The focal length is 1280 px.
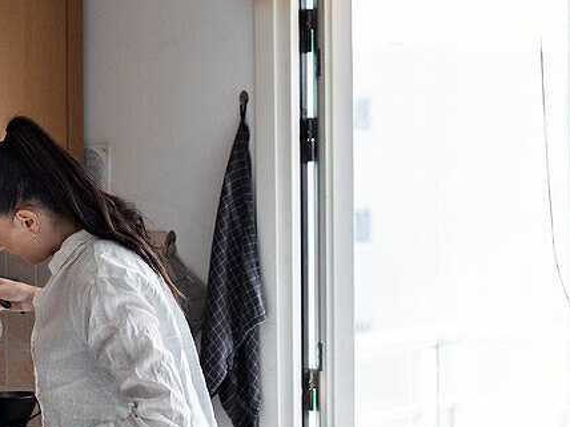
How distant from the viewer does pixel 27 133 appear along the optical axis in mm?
2331

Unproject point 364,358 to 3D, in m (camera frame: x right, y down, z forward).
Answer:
(0.19, 0.36, 3.24)

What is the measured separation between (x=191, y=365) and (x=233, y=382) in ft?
2.90

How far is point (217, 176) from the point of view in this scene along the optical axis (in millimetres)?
3341

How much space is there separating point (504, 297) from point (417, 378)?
0.96 feet

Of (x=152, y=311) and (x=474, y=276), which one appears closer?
(x=152, y=311)

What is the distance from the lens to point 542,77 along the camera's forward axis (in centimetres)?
307

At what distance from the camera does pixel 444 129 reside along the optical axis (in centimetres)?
323

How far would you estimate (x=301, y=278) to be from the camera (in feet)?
10.7

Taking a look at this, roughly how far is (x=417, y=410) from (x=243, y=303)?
50cm

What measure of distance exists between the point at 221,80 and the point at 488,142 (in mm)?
693

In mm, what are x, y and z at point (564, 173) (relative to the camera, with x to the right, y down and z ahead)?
(661, -98, 3124)

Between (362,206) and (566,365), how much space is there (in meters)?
0.61

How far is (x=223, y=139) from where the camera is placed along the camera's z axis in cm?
333

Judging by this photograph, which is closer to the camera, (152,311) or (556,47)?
(152,311)

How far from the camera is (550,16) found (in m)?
3.08

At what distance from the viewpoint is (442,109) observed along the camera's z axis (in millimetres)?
3233

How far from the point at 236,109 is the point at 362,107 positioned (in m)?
0.33

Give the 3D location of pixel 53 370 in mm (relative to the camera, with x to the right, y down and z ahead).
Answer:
(-414, 282, 2288)

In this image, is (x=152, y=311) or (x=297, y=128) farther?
(x=297, y=128)

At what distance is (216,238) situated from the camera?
10.7 ft
